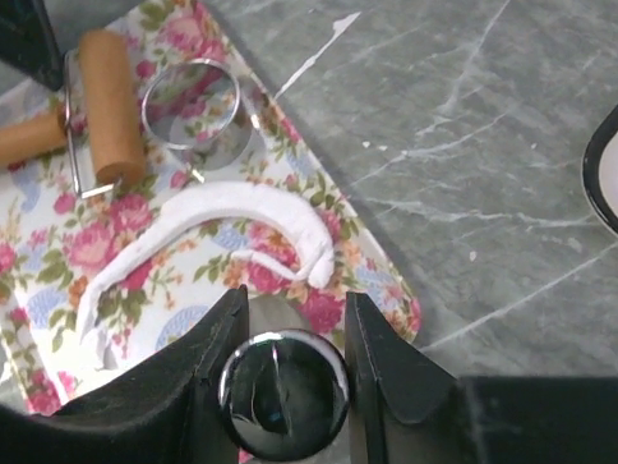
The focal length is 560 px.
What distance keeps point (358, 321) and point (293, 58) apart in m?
0.29

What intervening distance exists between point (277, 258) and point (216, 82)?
13.3 centimetres

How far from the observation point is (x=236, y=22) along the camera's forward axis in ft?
1.28

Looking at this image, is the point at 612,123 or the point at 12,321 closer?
the point at 612,123

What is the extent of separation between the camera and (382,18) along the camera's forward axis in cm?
36.7

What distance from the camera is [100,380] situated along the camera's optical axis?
1.049 ft

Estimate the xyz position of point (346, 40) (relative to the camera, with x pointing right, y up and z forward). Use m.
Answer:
(0.025, 0.127, 0.367)

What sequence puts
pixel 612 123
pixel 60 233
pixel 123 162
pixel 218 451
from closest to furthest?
pixel 218 451
pixel 612 123
pixel 123 162
pixel 60 233

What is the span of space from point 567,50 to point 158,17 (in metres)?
0.28

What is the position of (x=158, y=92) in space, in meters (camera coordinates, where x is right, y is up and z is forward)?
(-0.100, 0.093, 0.374)

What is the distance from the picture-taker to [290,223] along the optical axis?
31.9 cm

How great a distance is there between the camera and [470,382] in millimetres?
35

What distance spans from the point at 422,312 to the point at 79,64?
0.27 metres

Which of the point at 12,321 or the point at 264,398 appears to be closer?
the point at 264,398

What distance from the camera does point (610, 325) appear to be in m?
0.28

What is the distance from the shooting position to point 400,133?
13.26 inches

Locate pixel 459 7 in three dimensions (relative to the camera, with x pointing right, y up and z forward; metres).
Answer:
(0.098, 0.146, 0.358)

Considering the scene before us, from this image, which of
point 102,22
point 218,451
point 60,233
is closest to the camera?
point 218,451

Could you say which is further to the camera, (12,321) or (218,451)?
(12,321)

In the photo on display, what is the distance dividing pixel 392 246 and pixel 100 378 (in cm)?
18.4

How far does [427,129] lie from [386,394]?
27.7 centimetres

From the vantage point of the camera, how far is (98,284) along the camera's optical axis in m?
0.33

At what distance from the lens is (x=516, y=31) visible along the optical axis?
343 mm
